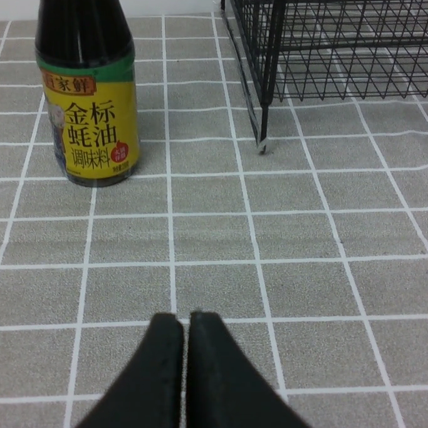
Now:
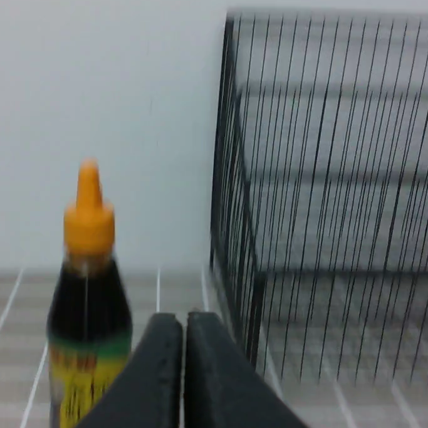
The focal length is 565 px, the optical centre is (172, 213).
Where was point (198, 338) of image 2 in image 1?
on the gripper
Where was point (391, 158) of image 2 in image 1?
out of view
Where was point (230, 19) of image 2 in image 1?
out of view
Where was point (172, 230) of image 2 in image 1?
out of view
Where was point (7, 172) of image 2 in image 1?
out of view
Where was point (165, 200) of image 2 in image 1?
out of view
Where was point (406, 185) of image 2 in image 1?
out of view
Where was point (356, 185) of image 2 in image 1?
out of view
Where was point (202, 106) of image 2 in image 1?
out of view
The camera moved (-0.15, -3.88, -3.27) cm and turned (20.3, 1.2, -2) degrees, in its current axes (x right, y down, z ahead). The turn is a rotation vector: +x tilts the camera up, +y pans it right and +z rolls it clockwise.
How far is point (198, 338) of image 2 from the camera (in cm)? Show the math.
Same point in image 1: it moves with the camera, so can't triangulate
Depth by eye ≈ 10.2 cm
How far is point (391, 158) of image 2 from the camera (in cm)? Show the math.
Same point in image 1: out of view, so can't triangulate
Depth by eye ≈ 57.3 cm
